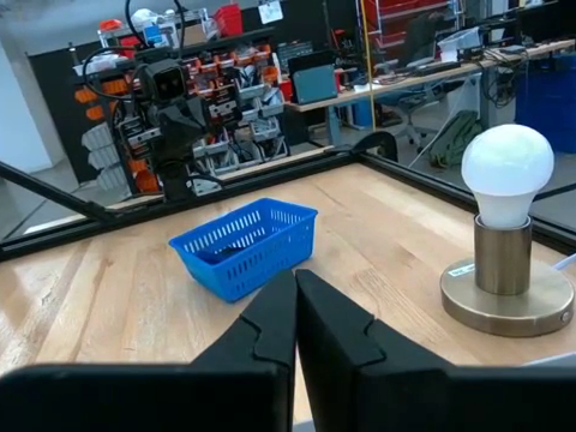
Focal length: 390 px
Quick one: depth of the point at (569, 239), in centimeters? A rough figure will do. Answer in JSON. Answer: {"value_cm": 40}
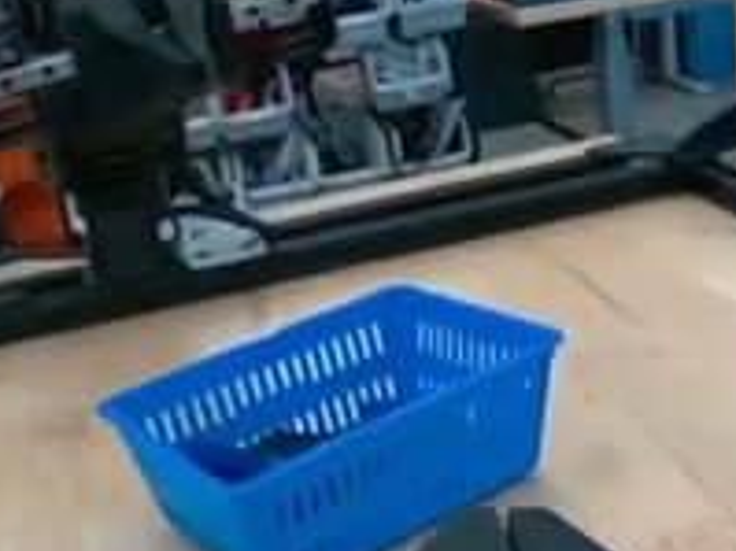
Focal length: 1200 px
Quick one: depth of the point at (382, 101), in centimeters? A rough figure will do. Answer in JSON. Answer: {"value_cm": 225}
